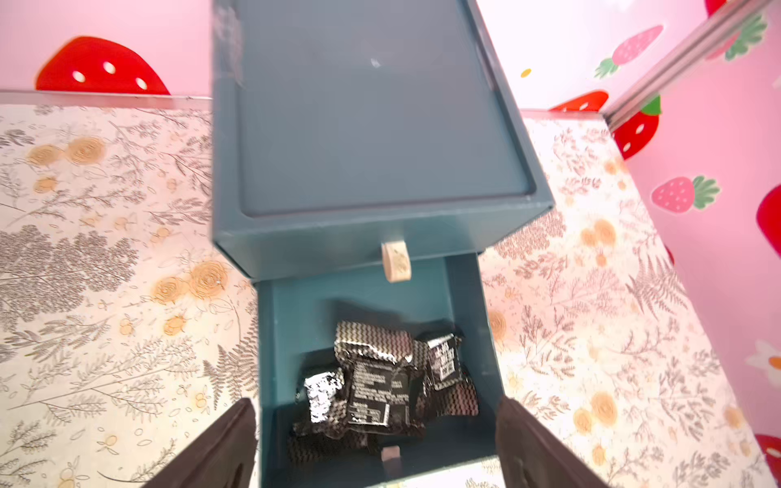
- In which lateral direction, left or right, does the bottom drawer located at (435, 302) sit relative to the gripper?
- Right.
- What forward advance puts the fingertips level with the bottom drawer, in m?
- 0.171 meters.
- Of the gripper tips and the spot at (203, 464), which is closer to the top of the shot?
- The gripper tips.
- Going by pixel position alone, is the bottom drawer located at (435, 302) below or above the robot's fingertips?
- Above.
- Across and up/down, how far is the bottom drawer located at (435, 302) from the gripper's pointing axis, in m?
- Right: 0.057 meters / down: 0.084 meters.
